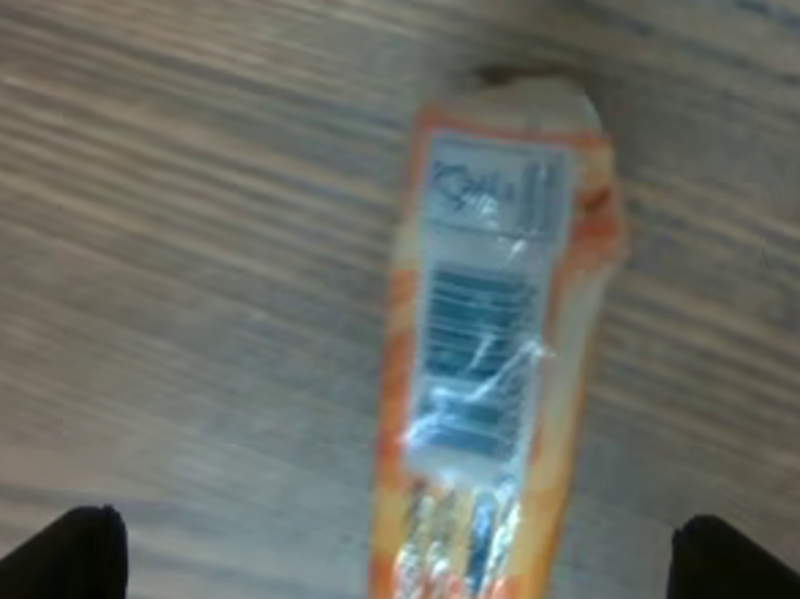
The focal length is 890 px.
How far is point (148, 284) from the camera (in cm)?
17.4
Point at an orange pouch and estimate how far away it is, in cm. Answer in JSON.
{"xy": [510, 240], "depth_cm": 10.6}
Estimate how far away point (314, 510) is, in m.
0.179
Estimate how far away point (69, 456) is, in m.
0.186
